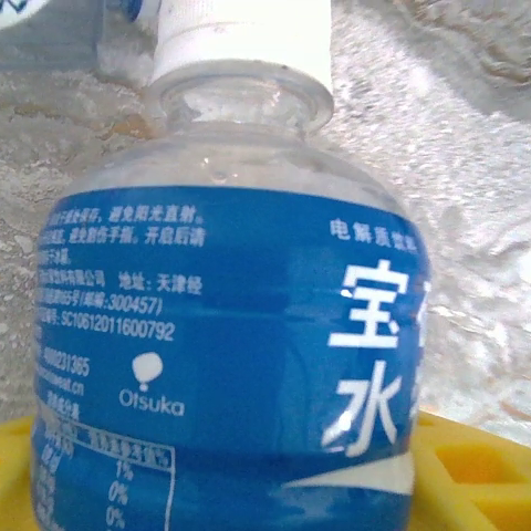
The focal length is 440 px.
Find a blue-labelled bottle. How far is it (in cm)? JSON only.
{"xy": [231, 332], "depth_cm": 5.4}
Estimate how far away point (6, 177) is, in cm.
11.7
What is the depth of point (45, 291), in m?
0.07
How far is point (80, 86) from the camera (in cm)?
12.4
